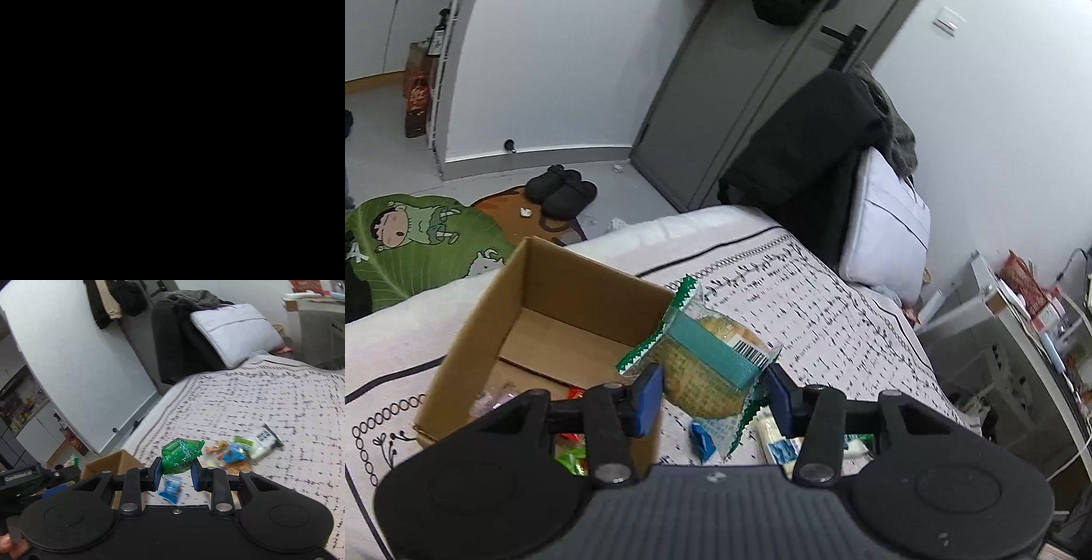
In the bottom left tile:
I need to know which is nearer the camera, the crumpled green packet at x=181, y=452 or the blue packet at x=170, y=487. The crumpled green packet.
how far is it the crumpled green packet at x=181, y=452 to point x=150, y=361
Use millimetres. 1519 mm.
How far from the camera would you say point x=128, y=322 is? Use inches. 48.7 in.
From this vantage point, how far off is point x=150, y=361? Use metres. 1.494 m.
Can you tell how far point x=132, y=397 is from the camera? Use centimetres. 154.6 cm.
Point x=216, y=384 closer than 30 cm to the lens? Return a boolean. False
